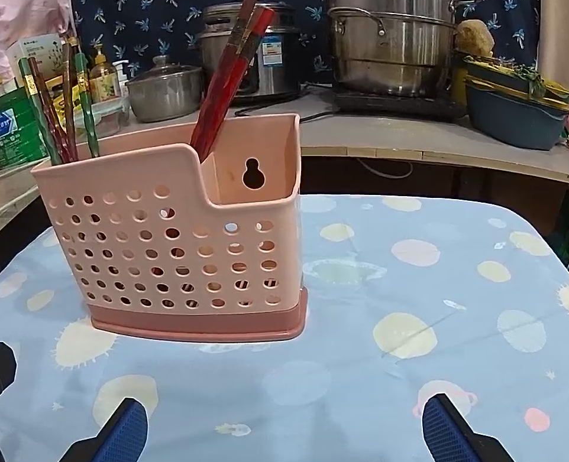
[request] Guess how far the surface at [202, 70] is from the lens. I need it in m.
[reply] Close to 0.814 m.
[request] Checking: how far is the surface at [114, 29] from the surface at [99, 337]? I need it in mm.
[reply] It comes to 1132 mm.
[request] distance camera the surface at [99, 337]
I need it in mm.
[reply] Close to 268 mm.
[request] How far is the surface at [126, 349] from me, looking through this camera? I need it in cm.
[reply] I'd say 25.4 cm.
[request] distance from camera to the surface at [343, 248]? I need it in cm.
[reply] 35.1 cm.
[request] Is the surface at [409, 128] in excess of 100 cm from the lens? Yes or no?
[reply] No
